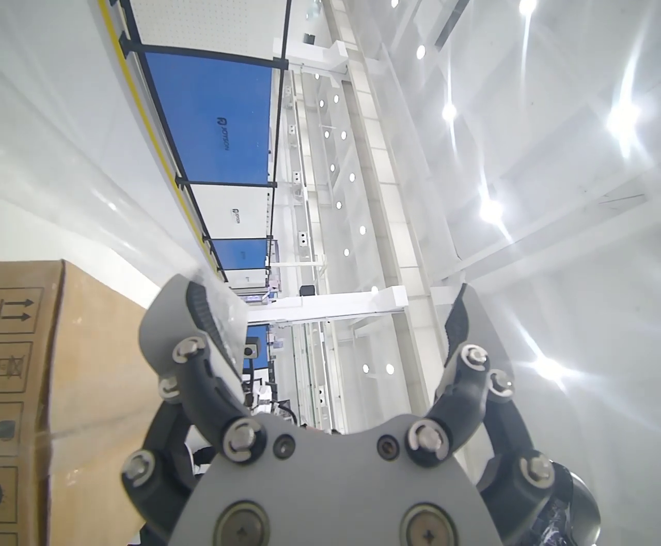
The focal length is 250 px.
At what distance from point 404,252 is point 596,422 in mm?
4542

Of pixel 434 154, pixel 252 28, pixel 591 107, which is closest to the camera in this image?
pixel 252 28

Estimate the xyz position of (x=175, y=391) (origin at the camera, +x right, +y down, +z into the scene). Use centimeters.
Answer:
(-5.1, 3.7, 7.5)

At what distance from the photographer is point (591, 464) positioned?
3.211 metres

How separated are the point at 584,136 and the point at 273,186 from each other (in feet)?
14.698

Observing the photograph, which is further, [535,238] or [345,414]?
[345,414]

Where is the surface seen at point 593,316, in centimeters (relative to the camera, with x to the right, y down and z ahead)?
(371.7, 63.6, 334.7)

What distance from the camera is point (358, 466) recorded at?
0.054 meters

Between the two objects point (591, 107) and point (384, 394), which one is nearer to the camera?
point (591, 107)

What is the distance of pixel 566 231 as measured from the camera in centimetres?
359.4

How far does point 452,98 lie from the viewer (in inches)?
202.90

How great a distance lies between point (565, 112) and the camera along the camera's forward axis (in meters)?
3.405

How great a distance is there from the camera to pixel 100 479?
181 millimetres

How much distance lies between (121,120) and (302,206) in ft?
18.552

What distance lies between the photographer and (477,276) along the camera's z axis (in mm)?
5008

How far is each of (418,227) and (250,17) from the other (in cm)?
544.6

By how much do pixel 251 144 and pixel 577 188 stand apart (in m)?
4.528

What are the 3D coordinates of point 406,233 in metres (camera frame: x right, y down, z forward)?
(1.763, -1.003, 6.312)

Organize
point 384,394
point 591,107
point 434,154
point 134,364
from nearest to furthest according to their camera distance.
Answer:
point 134,364
point 591,107
point 434,154
point 384,394

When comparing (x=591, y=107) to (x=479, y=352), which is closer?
(x=479, y=352)

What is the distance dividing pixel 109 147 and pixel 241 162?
53.34 inches

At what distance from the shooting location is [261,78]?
1.945m

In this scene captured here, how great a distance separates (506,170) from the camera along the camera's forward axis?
4.298m
